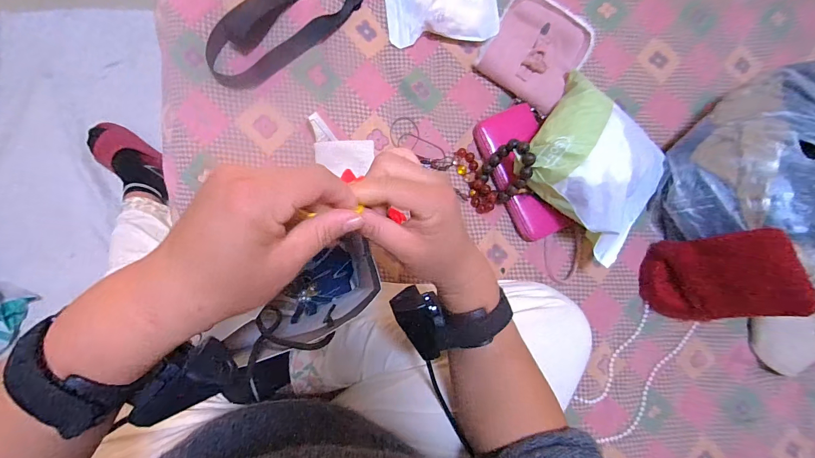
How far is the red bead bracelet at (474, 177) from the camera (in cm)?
51.6
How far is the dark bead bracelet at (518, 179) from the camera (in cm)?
49.1
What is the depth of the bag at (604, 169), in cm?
48.7
